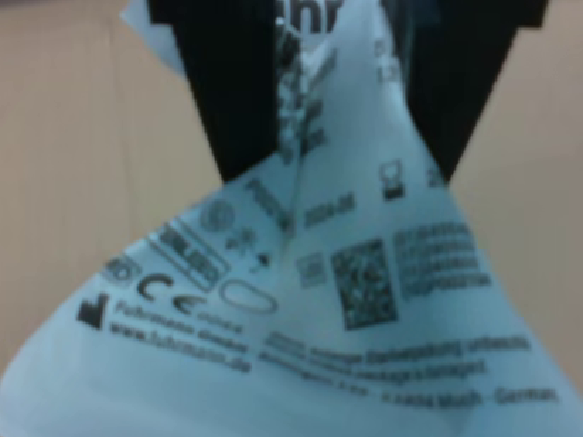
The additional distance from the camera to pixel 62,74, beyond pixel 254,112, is 0.242 m.
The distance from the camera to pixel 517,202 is 0.295 m.
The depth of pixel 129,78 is 0.345 m.
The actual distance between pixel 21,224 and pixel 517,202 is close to 0.169 m.
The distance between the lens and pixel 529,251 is 0.283 m.
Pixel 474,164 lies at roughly 0.307 m from the camera.
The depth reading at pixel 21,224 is 0.304 m.
